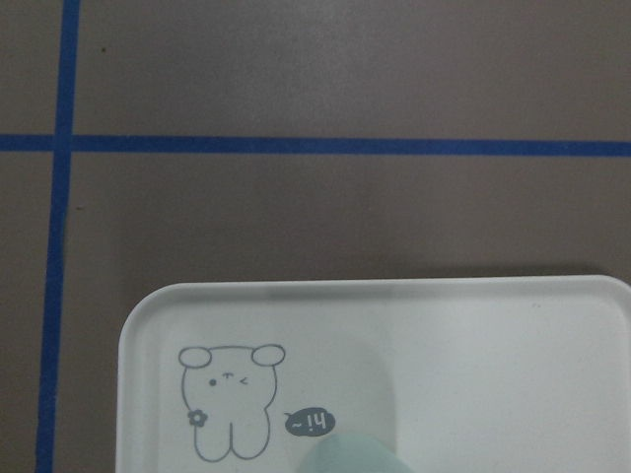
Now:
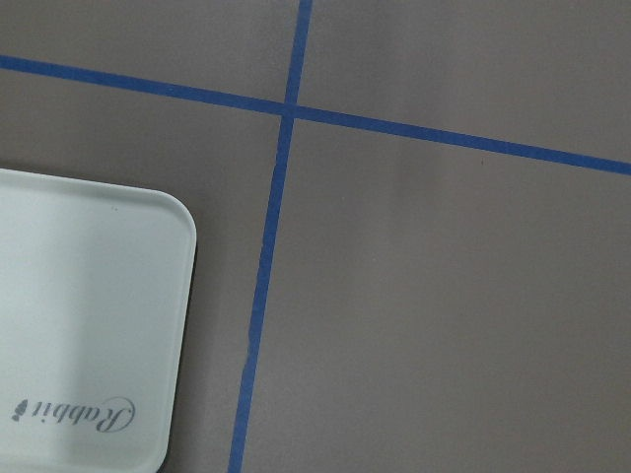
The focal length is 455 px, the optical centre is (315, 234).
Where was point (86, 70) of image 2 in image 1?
[468, 142]
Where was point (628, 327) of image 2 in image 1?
out of view
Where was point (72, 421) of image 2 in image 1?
out of view
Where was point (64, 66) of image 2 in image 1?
[443, 141]
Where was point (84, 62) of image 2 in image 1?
[464, 133]
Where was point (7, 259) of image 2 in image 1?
[425, 392]
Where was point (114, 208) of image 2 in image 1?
[538, 304]
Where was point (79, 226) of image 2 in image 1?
[501, 334]
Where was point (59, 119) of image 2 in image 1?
[450, 206]
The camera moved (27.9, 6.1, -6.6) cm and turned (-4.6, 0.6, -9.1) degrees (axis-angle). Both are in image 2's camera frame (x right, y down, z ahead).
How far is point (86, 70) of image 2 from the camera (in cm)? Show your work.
In image 1: (468, 142)
Lens distortion: small
Corrected for the turn = (468, 142) rotated by (4.6, -0.6, 9.1) degrees = (481, 129)
Disparity in x = 481 - 86 = 395 px
Pixels from centre = 481 - 315 = 166 px
Depth = (focal length · move right - pixels from centre · move ahead) / disparity = (455 · 27.9 - 166 · (-6.6)) / 395 = (12694.5 - (-1095.6)) / 395 = 13790.1 / 395 = 34.9 cm
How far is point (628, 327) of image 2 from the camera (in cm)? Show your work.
In image 1: out of view, so can't triangulate
Estimated depth ≈ 38.7 cm
